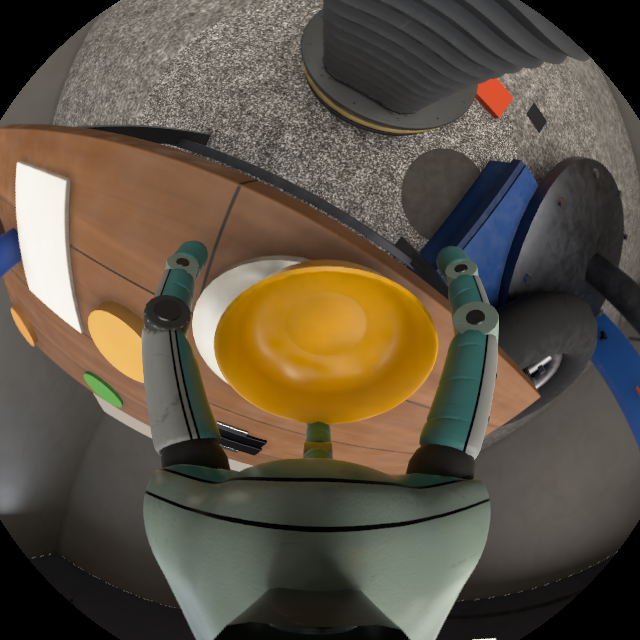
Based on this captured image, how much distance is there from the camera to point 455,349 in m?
0.063

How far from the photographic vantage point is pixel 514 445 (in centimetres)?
243.5

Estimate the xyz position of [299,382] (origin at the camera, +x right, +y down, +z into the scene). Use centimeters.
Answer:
(-1.5, 4.7, 16.5)

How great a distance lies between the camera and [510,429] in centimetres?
248.5

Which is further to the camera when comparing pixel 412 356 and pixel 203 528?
pixel 412 356

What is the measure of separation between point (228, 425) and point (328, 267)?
0.300 m

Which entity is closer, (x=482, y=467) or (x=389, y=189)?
(x=389, y=189)

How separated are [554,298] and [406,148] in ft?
2.605

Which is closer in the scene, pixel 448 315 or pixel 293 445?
pixel 448 315

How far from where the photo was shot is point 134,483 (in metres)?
2.122

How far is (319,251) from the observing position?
0.136 meters

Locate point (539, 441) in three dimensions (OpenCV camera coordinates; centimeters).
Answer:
(353.8, 195.8, 204.2)

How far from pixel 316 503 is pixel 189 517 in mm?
26

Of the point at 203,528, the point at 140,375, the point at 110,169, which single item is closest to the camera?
the point at 203,528

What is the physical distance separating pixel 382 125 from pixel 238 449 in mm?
844

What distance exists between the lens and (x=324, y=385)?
0.167m

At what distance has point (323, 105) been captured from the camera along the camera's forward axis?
516mm

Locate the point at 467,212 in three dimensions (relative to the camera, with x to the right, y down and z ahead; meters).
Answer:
(0.585, -0.427, 0.700)

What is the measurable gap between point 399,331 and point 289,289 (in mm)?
71

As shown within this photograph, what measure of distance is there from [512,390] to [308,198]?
69.3 centimetres

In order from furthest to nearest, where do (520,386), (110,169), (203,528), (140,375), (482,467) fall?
1. (482,467)
2. (520,386)
3. (140,375)
4. (110,169)
5. (203,528)

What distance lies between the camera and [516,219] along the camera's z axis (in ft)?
1.860

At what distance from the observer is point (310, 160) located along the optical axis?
0.714 metres
